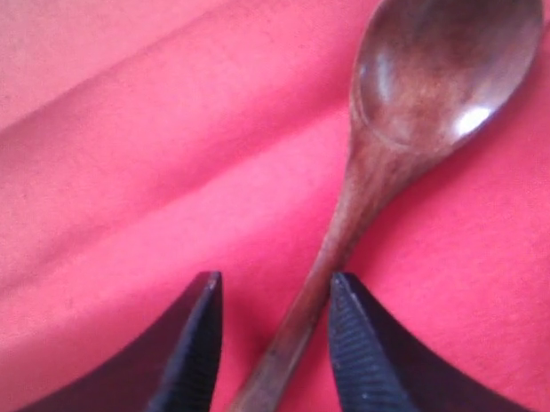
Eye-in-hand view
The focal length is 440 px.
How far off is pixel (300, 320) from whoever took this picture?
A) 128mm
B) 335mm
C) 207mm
A
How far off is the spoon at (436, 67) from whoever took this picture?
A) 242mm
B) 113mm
B
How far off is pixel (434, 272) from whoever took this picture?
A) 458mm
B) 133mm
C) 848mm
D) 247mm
B
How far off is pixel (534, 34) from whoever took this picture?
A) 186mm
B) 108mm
B
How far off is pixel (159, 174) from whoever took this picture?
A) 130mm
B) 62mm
A
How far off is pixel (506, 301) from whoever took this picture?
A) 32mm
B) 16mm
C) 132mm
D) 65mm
C
